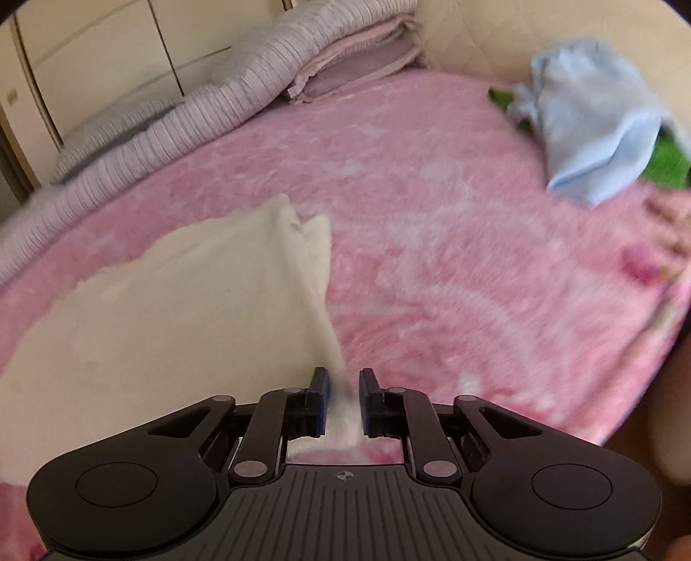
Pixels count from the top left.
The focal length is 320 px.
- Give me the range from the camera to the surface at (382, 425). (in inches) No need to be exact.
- 4 inches.
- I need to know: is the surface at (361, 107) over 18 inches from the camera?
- Yes.
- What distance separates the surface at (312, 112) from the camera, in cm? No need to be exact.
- Close to 65 centimeters.
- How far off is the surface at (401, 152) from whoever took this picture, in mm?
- Roughly 415 millimeters.
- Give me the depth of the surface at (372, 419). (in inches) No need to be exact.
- I'd say 4 inches.
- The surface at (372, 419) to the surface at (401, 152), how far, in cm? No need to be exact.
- Roughly 41 centimeters.
